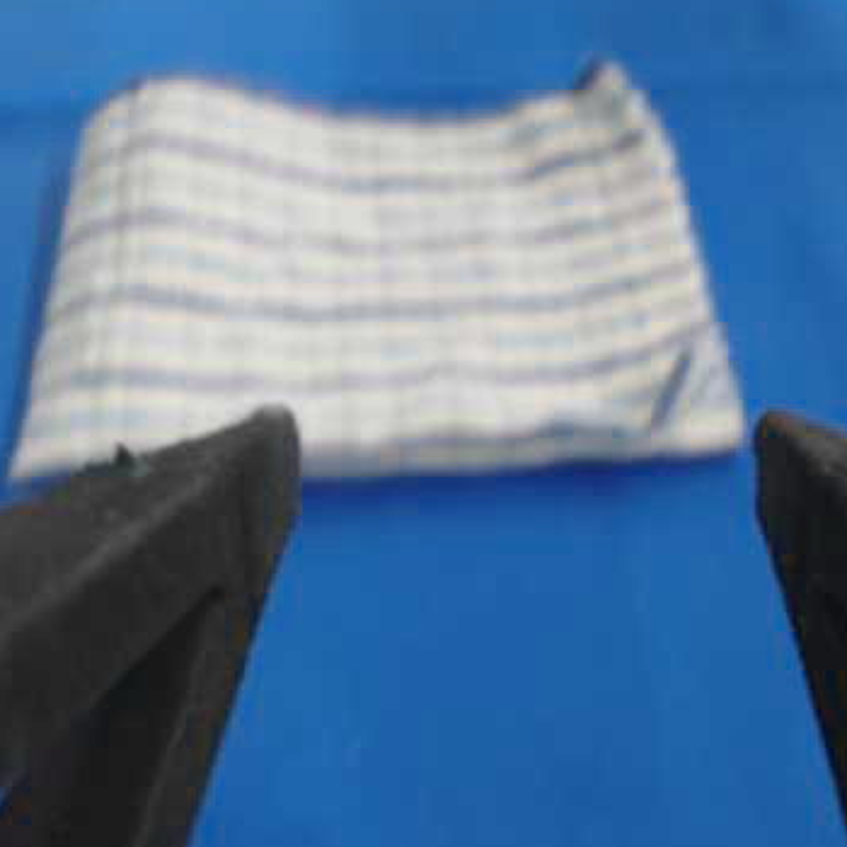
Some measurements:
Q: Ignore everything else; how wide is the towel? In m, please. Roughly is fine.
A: Approx. 0.18 m.
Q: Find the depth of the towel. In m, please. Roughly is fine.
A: Approx. 0.42 m.
